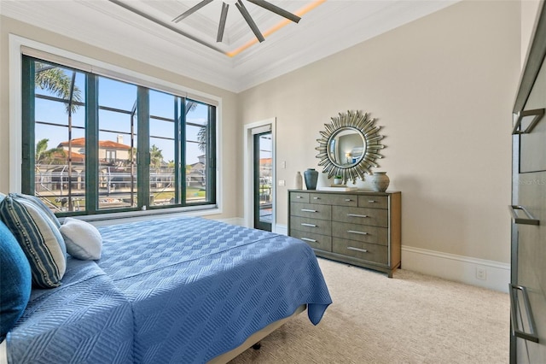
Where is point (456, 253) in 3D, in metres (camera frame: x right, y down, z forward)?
(1.96, 0.76, 2.48)

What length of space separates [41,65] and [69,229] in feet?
9.34

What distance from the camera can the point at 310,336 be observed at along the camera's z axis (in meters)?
1.62

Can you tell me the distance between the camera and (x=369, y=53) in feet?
10.3

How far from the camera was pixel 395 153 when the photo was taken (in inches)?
114

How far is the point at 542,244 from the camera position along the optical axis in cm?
55

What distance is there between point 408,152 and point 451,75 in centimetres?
90

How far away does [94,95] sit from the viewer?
3.25 metres

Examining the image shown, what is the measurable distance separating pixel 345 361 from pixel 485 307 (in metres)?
1.47

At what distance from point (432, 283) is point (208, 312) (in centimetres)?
243

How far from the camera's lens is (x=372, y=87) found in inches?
122

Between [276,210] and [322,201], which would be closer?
[322,201]

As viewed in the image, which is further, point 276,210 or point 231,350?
point 276,210

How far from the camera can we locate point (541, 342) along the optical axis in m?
0.53

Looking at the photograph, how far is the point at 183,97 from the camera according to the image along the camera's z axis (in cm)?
416

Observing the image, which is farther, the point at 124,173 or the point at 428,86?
the point at 124,173

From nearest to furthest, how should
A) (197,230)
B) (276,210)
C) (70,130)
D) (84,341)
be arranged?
(84,341) → (197,230) → (70,130) → (276,210)

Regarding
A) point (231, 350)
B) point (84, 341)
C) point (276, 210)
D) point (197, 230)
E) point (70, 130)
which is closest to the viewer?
point (84, 341)

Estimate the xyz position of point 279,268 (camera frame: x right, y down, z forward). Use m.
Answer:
(0.04, 0.53, 1.43)

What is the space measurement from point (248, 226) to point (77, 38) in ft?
12.6

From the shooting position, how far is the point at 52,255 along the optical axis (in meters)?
1.03

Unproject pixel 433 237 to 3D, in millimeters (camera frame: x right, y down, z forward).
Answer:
(1819, 632, 2629)

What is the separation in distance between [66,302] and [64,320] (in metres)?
0.12
